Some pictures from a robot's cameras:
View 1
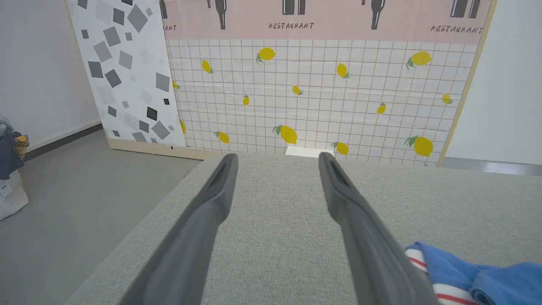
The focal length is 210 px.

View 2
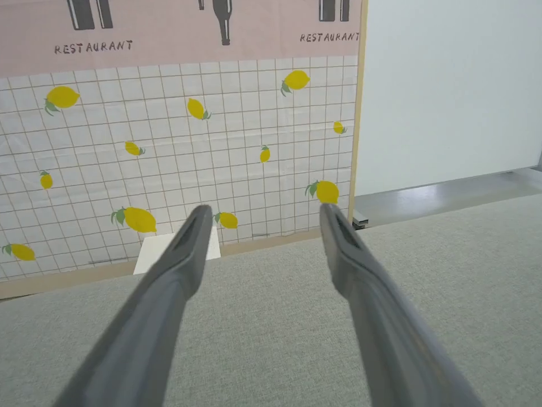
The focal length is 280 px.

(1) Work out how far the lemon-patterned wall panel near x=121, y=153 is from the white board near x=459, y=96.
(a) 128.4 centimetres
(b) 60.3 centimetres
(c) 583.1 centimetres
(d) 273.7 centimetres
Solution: a
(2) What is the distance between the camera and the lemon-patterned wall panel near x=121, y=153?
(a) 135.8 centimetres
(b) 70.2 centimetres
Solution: b
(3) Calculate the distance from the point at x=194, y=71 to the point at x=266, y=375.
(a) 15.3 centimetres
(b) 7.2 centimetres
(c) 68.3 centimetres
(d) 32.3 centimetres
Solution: c
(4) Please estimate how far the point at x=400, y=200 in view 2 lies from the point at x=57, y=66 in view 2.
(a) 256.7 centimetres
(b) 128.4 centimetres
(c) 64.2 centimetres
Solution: b
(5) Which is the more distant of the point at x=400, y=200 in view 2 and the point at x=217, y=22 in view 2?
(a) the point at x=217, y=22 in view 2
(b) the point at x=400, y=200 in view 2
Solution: b
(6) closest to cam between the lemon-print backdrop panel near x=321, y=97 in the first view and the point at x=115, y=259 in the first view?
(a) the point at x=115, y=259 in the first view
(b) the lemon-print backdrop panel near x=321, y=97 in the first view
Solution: a
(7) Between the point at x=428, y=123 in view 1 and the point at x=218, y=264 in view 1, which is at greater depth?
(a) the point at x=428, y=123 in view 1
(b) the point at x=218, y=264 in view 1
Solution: a
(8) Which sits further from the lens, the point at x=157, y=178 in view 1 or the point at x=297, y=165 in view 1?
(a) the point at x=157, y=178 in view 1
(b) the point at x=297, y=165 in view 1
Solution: a
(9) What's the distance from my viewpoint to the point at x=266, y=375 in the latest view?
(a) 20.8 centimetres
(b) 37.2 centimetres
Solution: a
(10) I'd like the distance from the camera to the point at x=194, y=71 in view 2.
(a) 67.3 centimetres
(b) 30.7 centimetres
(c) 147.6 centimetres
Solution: a
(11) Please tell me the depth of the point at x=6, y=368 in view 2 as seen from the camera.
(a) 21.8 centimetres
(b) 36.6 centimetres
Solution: a
